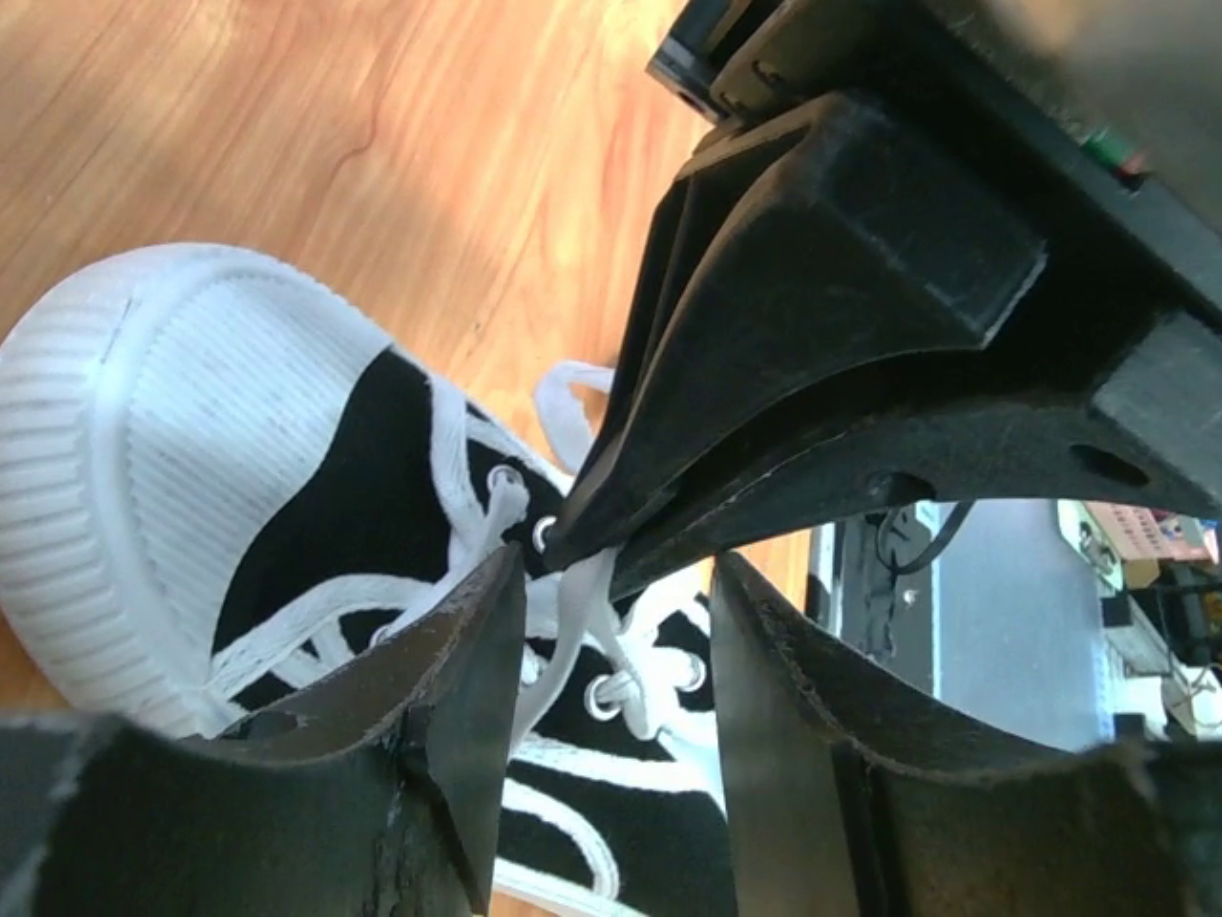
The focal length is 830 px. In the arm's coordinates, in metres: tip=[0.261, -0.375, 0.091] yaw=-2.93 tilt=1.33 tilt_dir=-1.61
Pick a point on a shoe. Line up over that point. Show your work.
Shoe: at (249, 488)
Where the gripper would land: (618, 563)
Gap right in the picture ≈ -0.052 m
Gap up in the picture ≈ 0.010 m
Picture right, in the arm's axes = (cos(yaw), sin(yaw)) = (cos(-2.93), sin(-2.93)) = (-0.978, -0.210)
Picture up, in the arm's axes = (-sin(yaw), cos(yaw)) = (0.210, -0.978)
Move = gap right × picture right + gap up × picture up = -0.052 × (-0.978, -0.210) + 0.010 × (0.210, -0.978) = (0.053, 0.001) m
New position = tip + move = (0.261, -0.375) + (0.053, 0.001) = (0.314, -0.374) m
Distance to move = √(0.053² + 0.001²) = 0.053 m
Lined up before the move (within 0.02 m)? 0.053 ≥ 0.02, so no
